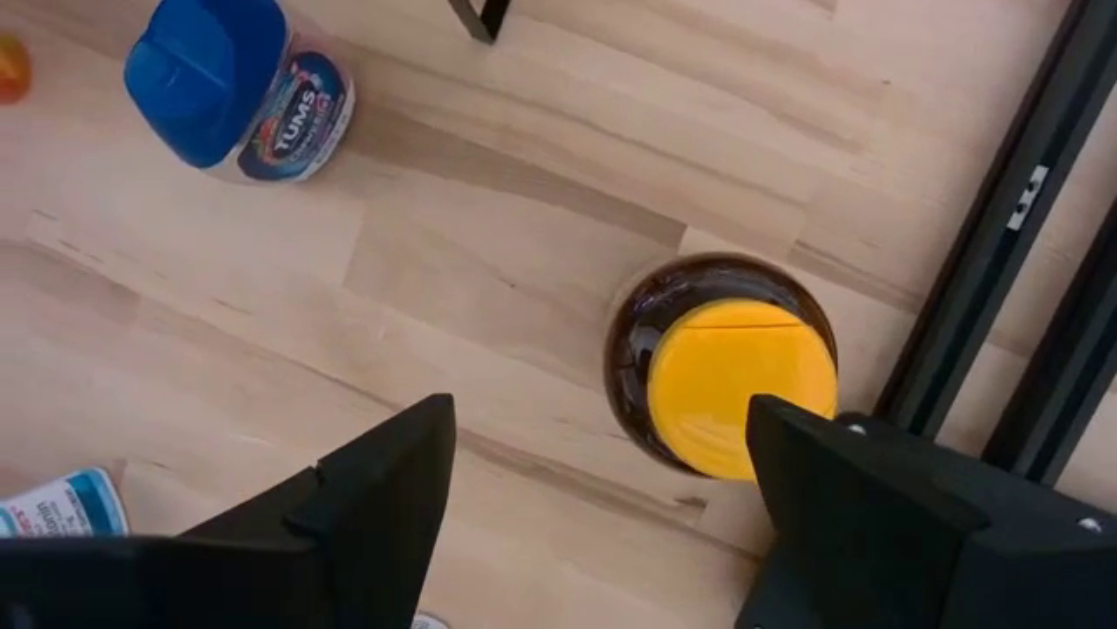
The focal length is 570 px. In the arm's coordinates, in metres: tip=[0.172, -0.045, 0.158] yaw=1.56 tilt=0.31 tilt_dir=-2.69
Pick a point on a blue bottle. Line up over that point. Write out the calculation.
Blue bottle: at (238, 84)
Spot straight below the gripper: (619, 357)
Error right in the image ~ -0.138 m
Error up in the image ~ 0.095 m
Image right, in the arm's axes = (cos(yaw), sin(yaw)) = (cos(1.56), sin(1.56)) = (0.011, 1.000)
Image up, in the arm's axes = (-sin(yaw), cos(yaw)) = (-1.000, 0.011)
Move = error right * image right + error up * image up = -0.138 * (0.011, 1.000) + 0.095 * (-1.000, 0.011) = (-0.097, -0.137) m
Goal = tip + move = (0.172, -0.045) + (-0.097, -0.137) = (0.075, -0.182) m
Length of the move = sqrt((-0.097)**2 + (-0.137)**2) = 0.168 m
Lined up before the move (within 0.02 m)? 0.168 >= 0.02, so no
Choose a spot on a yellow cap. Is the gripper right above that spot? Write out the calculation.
Yellow cap: at (739, 350)
Spot straight below the gripper: (619, 357)
Error right in the image ~ 0.032 m
Error up in the image ~ 0.007 m
Image right, in the arm's axes = (cos(yaw), sin(yaw)) = (cos(1.56), sin(1.56)) = (0.011, 1.000)
Image up, in the arm's axes = (-sin(yaw), cos(yaw)) = (-1.000, 0.011)
Move = error right * image right + error up * image up = 0.032 * (0.011, 1.000) + 0.007 * (-1.000, 0.011) = (-0.007, 0.032) m
Goal = tip + move = (0.172, -0.045) + (-0.007, 0.032) = (0.165, -0.013) m
Length of the move = sqrt((-0.007)**2 + 0.032**2) = 0.033 m
Lined up (within 0.02 m)? 0.033 >= 0.02, so no
